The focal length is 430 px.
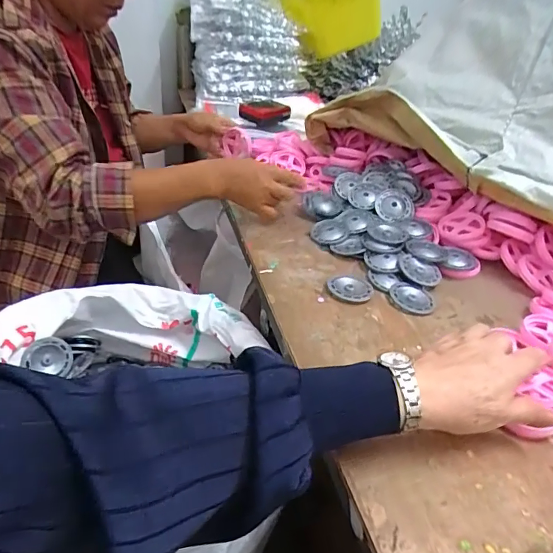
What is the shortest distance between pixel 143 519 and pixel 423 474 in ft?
0.698

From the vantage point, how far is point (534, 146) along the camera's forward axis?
646mm

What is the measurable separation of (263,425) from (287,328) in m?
0.204

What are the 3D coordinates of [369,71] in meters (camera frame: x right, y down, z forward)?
(0.316, -0.699, 1.476)

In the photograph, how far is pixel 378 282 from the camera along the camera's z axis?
1.845ft

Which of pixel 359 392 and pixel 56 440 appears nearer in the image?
pixel 56 440

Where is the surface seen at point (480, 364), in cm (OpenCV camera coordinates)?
(16.6, 7.1, 35.2)

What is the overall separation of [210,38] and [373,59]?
57.0 cm

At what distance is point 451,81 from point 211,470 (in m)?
0.845

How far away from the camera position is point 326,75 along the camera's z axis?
1427mm

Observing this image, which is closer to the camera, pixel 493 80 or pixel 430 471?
pixel 430 471

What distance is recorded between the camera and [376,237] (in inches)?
24.39

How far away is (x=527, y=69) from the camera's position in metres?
0.701

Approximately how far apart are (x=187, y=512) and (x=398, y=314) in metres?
0.332

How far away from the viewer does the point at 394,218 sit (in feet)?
2.241

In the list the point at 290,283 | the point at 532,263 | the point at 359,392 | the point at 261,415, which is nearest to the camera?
the point at 261,415

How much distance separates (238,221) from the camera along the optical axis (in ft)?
2.221

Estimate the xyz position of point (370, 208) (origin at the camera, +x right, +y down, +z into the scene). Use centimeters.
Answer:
(15.2, -11.1, 70.1)

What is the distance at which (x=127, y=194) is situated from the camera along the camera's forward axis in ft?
1.945

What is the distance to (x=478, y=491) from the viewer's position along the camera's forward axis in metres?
0.335

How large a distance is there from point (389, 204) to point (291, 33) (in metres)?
0.814

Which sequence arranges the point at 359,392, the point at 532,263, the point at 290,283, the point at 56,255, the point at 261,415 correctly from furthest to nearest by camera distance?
the point at 56,255 → the point at 532,263 → the point at 290,283 → the point at 359,392 → the point at 261,415

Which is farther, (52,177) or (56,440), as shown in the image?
(52,177)
